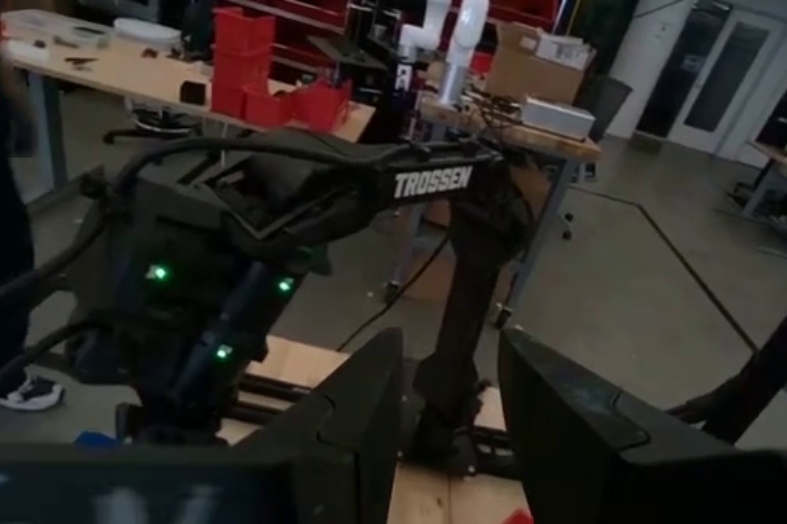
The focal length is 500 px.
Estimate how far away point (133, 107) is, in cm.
348.2
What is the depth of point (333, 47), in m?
3.091
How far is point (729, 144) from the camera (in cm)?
638.9
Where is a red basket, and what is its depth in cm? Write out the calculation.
Pixel: (246, 33)
Opposite edges: (215, 30), (274, 30)
Size in the image = 274 - 215 = 59 px
Actual size ~ 22.1 cm
Depth = focal length * actual size / size in the image = 500 * 22.1 / 59 = 187.3 cm
